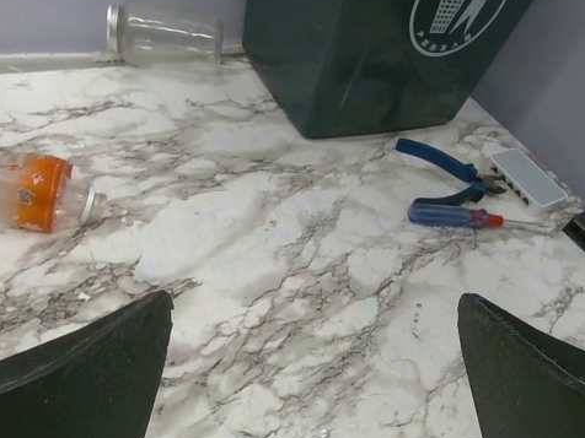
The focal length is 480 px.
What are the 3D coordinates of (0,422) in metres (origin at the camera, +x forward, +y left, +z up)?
(0.077, 0.045, -0.032)

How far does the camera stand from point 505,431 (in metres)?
0.102

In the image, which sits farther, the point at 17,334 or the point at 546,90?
the point at 546,90

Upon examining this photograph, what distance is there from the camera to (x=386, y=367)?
1.332ft

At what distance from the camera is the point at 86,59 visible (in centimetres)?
60.2

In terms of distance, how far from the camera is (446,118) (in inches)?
26.92

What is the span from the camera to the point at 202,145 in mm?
545

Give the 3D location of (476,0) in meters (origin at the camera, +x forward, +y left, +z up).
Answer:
(0.507, -0.196, 0.233)

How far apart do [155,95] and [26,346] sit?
33.2 centimetres

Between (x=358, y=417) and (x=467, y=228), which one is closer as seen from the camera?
(x=358, y=417)

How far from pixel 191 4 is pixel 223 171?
0.255 meters

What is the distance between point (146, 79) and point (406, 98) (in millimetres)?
316

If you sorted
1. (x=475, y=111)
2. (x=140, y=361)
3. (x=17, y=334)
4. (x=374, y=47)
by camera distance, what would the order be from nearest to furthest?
(x=140, y=361) → (x=17, y=334) → (x=374, y=47) → (x=475, y=111)

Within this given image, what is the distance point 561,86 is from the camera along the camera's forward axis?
0.684 meters

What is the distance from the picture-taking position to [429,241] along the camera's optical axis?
527 mm

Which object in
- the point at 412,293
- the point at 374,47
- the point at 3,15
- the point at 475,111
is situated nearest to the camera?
the point at 412,293

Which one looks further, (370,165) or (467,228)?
(370,165)

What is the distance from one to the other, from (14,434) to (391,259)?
1.444 feet

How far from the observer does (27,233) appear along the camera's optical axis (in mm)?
420

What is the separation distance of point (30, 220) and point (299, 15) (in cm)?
33.5

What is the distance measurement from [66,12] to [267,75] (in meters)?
0.235

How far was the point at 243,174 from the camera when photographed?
529 millimetres

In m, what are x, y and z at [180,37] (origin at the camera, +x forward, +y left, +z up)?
(0.597, 0.133, 0.216)
